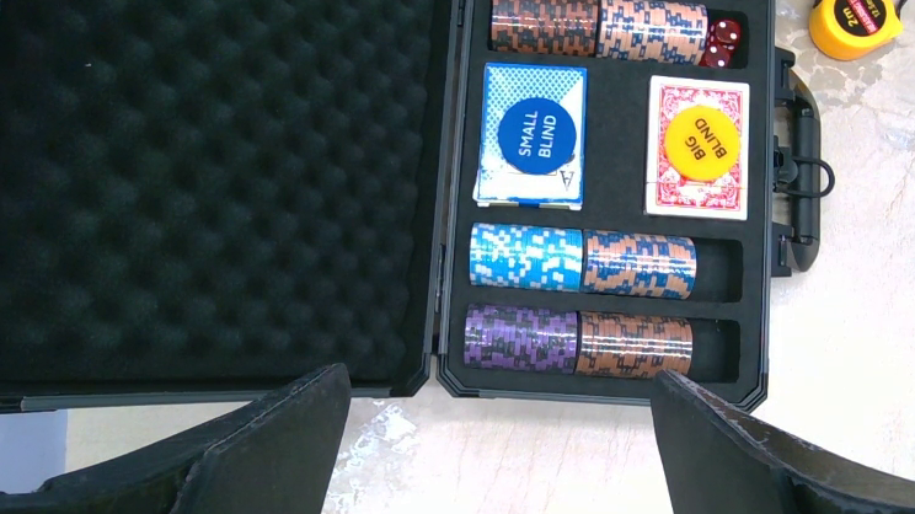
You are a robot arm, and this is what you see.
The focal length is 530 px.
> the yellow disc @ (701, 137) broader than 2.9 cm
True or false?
true
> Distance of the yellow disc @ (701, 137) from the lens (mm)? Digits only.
336
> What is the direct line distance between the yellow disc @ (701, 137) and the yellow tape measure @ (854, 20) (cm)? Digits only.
18.1
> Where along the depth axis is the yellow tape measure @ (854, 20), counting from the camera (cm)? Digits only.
39.4
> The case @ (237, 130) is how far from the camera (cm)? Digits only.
26.6
